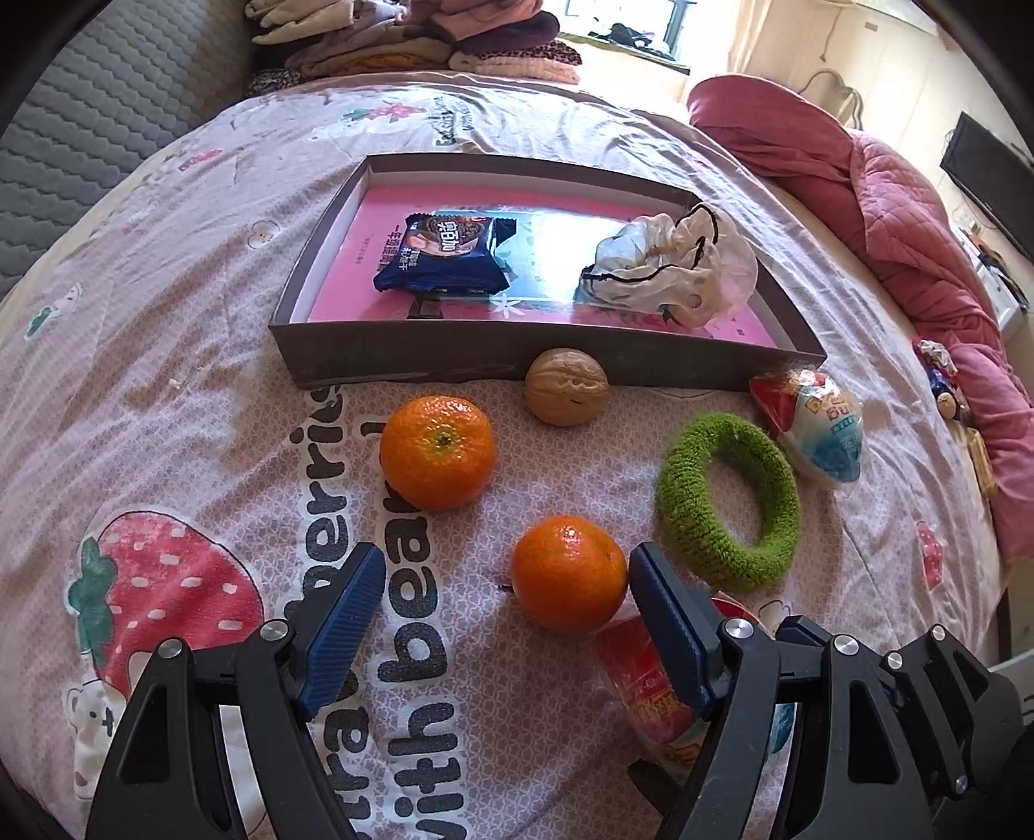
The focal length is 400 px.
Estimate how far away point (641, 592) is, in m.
0.103
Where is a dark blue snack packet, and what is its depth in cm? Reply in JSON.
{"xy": [443, 254], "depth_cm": 18.2}
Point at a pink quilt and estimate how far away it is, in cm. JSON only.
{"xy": [777, 150], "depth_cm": 50.2}
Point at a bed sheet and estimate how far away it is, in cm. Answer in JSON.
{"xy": [206, 412], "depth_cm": 14.4}
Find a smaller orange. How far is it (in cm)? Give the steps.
Pixel: (436, 444)
Edges: (427, 396), (447, 508)
Apparent span = sqrt((447 - 427)^2 + (508 - 396)^2) = 114 px
Real span ≈ 3.8 cm
Distance = focal length * real span / apparent span = 400 * 3.8 / 114 = 13.3 cm
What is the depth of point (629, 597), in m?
0.121
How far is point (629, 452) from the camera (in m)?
0.161
